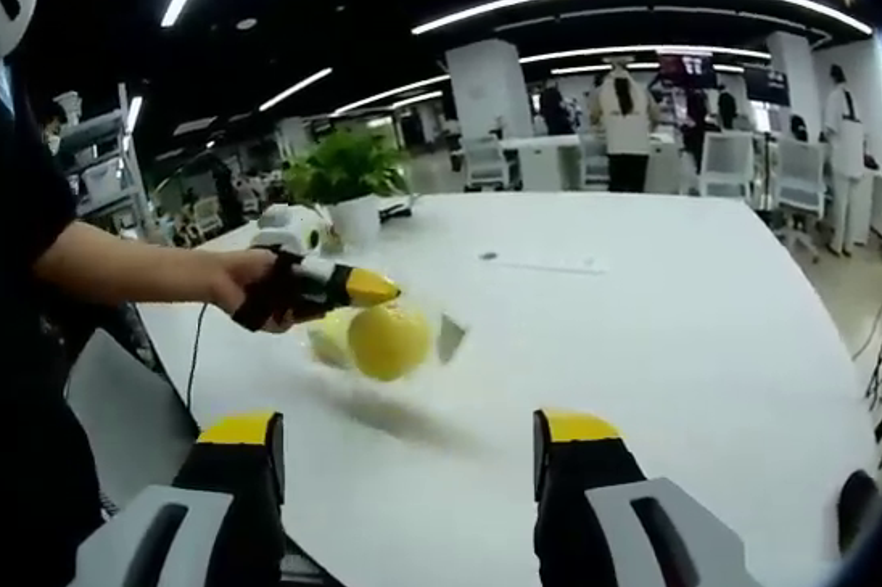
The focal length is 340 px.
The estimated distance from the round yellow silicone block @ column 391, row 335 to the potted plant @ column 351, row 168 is 67.4 cm.
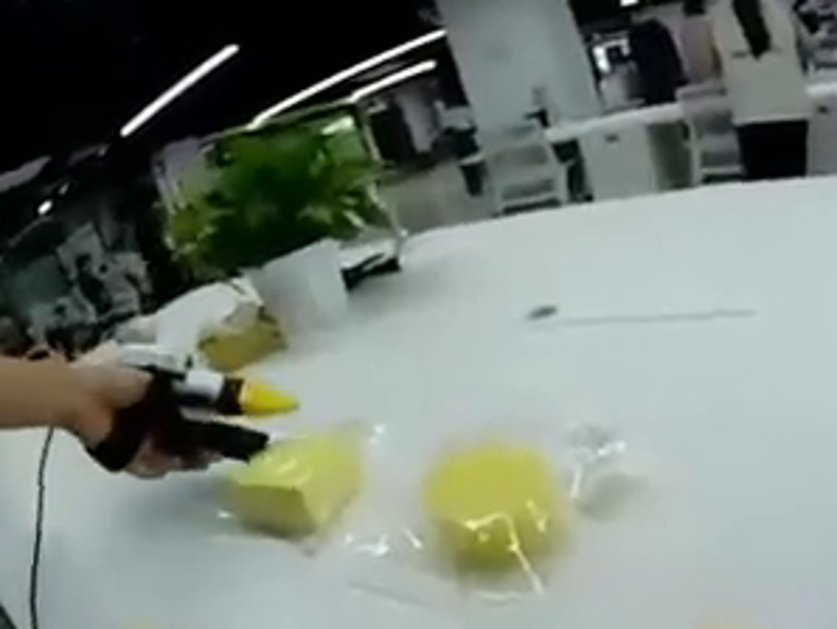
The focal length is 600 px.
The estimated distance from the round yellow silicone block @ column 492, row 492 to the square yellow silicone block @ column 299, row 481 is 15.1 cm.
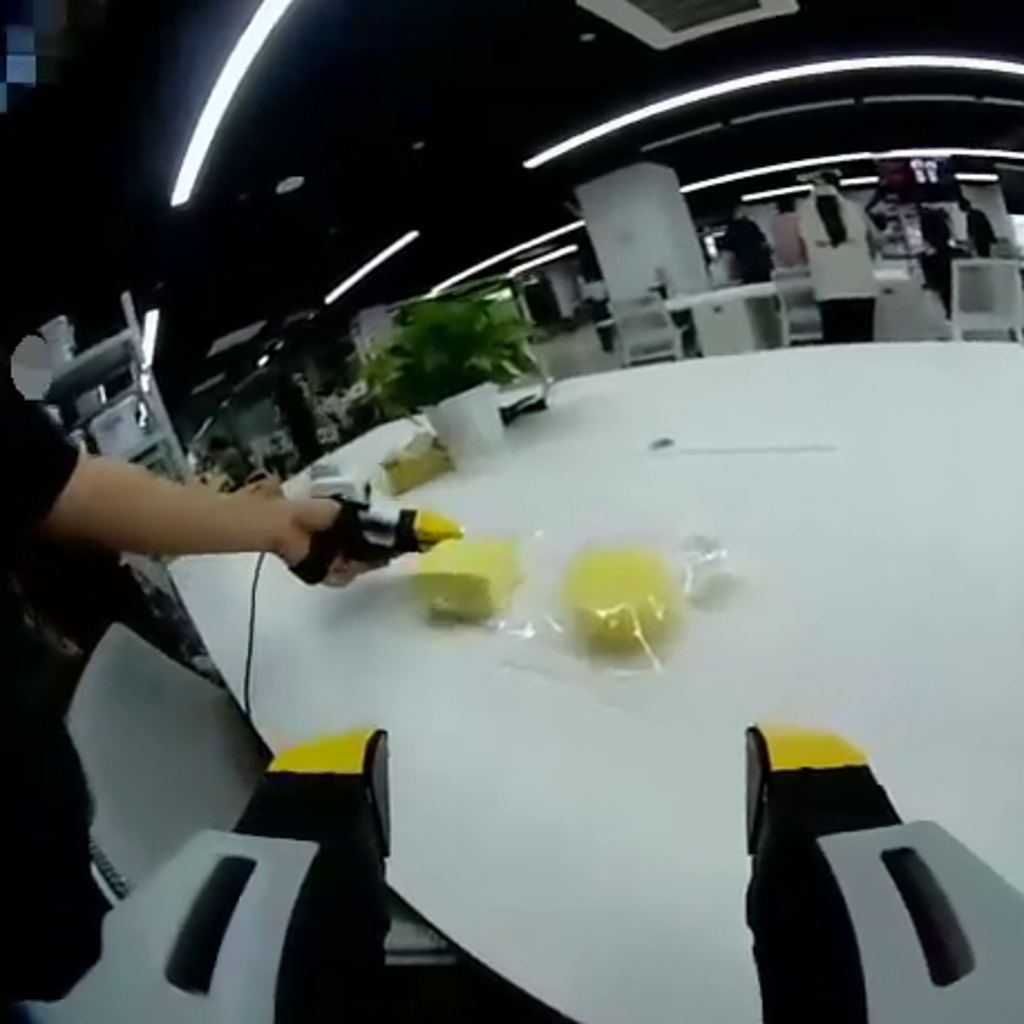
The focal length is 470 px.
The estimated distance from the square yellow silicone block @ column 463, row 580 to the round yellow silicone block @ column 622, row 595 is 14.9 cm.
